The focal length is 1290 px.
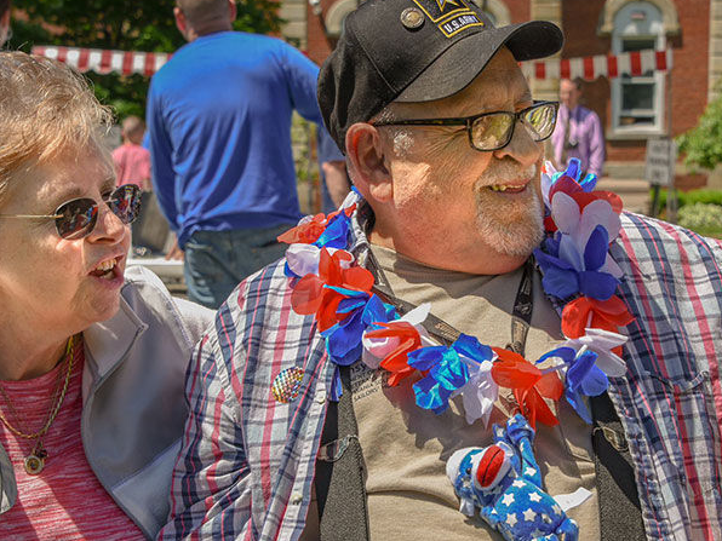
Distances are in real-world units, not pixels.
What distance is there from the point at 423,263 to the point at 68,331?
0.73 metres

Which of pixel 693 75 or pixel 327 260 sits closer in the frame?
pixel 327 260

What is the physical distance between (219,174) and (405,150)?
3293 mm

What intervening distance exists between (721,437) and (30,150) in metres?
1.43

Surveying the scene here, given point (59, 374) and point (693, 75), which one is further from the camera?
point (693, 75)

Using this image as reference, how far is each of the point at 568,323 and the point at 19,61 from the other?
1166 millimetres

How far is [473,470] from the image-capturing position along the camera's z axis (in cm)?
233

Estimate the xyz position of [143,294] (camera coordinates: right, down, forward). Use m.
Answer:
(-0.45, 0.05, 2.72)

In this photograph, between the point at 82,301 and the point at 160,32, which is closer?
the point at 82,301

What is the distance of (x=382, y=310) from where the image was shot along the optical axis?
2555mm

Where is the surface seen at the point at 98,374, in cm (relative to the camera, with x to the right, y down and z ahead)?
(-51, 20, 252)

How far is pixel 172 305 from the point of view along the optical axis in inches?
110

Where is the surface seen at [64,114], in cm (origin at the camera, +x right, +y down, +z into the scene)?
(-55, -29, 244)

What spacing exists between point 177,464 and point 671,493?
37.6 inches

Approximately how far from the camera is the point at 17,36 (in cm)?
2283

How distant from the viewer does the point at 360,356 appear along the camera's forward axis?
2493mm

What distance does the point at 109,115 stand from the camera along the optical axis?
8.52 ft

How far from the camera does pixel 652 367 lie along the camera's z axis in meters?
2.51

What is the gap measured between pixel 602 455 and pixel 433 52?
34.1 inches

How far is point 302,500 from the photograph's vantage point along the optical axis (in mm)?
2400

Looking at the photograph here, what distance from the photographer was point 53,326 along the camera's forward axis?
2.48 metres
